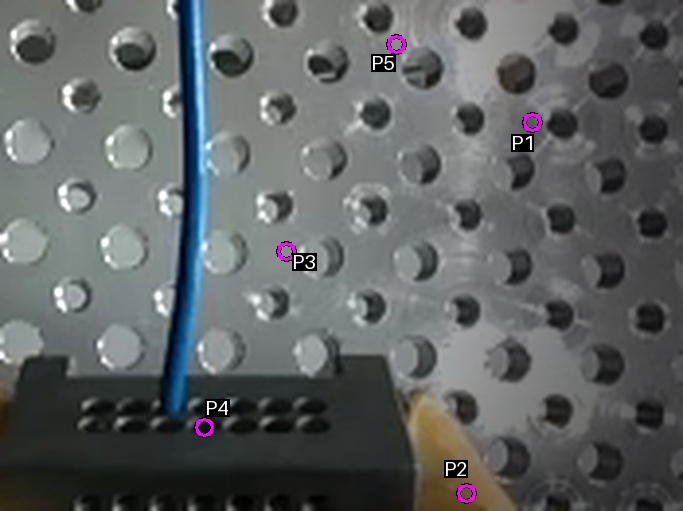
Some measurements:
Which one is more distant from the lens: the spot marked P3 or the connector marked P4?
spot marked P3
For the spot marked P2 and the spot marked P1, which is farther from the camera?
spot marked P1
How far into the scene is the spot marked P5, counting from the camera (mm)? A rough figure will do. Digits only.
248
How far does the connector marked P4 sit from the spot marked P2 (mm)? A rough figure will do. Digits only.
27
